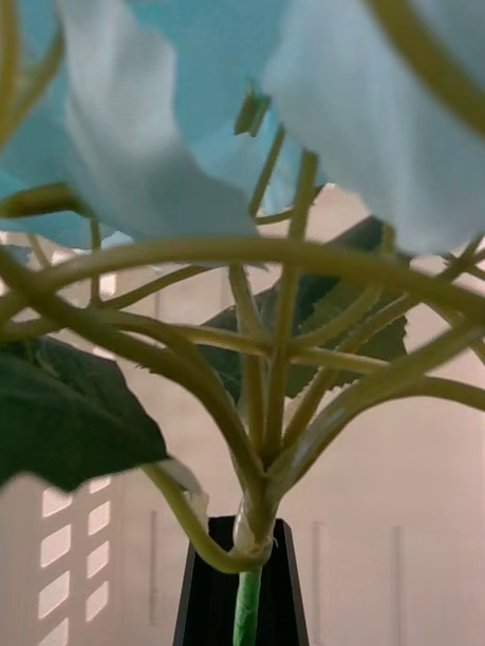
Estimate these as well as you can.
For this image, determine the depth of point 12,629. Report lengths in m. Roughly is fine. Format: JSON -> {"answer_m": 0.19}
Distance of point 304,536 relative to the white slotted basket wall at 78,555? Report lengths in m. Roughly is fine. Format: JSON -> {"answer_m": 0.14}
